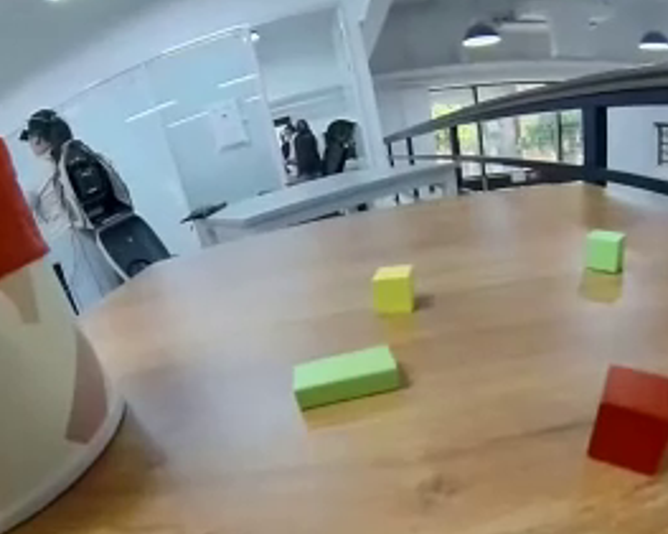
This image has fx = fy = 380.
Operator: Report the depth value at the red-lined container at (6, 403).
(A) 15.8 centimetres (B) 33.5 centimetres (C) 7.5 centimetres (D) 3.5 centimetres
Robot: A
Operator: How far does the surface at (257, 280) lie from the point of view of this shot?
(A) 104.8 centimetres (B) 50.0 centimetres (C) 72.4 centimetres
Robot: B
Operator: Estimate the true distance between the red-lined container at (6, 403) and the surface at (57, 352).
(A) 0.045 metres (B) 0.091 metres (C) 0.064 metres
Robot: A
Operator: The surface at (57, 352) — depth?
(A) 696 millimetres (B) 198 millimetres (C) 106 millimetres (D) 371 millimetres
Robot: B
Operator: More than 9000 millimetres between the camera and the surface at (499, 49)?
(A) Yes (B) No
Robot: B
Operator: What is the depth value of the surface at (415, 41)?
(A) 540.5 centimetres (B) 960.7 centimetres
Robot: A
